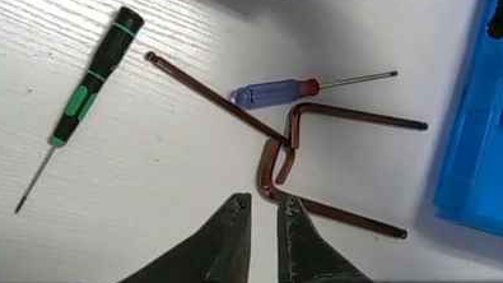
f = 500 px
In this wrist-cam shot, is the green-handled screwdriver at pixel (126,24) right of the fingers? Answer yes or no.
No
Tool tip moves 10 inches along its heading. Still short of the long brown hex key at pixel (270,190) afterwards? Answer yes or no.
No
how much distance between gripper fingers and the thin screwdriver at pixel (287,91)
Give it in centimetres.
~25.4 centimetres
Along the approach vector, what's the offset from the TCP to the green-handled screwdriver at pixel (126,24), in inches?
~7.2 inches
